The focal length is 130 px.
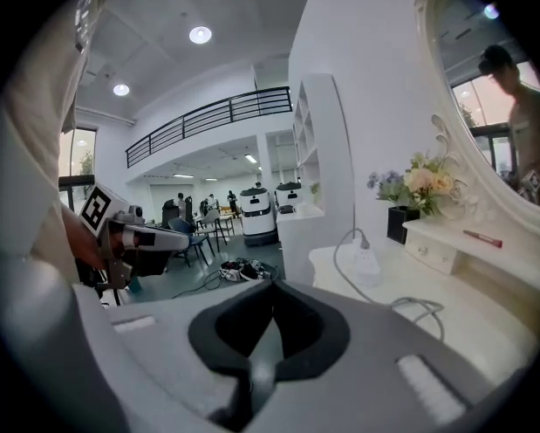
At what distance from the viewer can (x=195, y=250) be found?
2.27 m

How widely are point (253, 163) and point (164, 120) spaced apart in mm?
3350

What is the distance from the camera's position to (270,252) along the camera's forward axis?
6.983ft

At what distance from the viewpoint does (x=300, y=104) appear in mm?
1050

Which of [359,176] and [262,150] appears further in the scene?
[262,150]

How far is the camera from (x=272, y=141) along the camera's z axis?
3.56 meters

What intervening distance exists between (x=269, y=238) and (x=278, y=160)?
2.80m

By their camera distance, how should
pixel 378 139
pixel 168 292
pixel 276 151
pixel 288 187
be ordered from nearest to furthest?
pixel 378 139 → pixel 168 292 → pixel 288 187 → pixel 276 151

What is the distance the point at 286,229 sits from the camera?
1009 mm

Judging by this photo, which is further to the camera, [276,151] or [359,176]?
[276,151]

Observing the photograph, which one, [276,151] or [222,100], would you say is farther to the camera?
[276,151]

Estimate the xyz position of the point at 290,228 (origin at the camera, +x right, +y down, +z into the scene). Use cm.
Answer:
(15.5, 9.1, 100.5)

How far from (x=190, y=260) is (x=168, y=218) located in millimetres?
902

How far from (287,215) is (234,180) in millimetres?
4121

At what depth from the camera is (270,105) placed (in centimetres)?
286.9

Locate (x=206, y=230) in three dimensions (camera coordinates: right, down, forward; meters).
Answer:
(-1.255, 0.267, 2.455)

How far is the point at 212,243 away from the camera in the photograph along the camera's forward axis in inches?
108.94

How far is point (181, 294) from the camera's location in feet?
4.30

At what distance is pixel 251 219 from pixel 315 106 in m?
1.97

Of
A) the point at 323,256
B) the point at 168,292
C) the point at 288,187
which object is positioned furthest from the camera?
the point at 288,187

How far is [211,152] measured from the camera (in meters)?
3.44

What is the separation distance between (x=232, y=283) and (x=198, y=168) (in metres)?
4.32

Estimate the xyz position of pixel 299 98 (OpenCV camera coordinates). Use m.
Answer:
(0.286, -1.171, 1.024)
